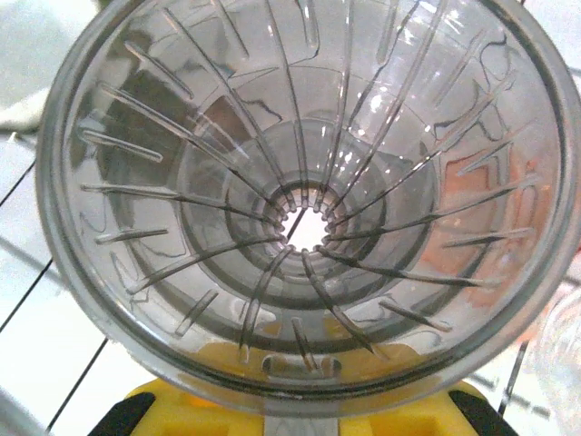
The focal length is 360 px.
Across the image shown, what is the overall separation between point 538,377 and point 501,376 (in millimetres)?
25

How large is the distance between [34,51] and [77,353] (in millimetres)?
240

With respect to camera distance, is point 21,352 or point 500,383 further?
point 21,352

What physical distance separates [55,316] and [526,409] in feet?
1.282

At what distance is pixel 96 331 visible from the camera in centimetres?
31.6

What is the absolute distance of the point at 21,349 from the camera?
32.0 cm

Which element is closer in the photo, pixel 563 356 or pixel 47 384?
pixel 563 356

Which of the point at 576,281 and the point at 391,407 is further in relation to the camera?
the point at 576,281

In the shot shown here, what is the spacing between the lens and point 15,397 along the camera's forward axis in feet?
1.000

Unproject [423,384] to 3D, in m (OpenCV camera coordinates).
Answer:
(0.024, 0.029, 0.064)

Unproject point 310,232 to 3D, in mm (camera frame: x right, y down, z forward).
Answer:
(18, 10, 316)

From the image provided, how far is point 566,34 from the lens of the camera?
1.159 ft

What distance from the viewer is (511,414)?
249 mm

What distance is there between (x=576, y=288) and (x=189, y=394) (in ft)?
1.038

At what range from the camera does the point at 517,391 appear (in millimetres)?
253

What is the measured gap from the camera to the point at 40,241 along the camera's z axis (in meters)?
0.358

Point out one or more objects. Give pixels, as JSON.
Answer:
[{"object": "clear dripper", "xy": [309, 218]}]

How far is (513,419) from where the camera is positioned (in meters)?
0.248
